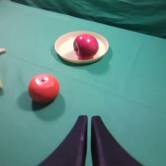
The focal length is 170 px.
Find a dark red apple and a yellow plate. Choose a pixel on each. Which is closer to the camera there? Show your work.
Dark red apple: at (85, 45), depth ~ 45.6 cm
Yellow plate: at (64, 48), depth ~ 52.8 cm
Depths: 45.6 < 52.8
Closer to the camera: dark red apple
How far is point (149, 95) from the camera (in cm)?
42.3
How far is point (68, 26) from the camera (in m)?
0.632
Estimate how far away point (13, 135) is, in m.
0.340
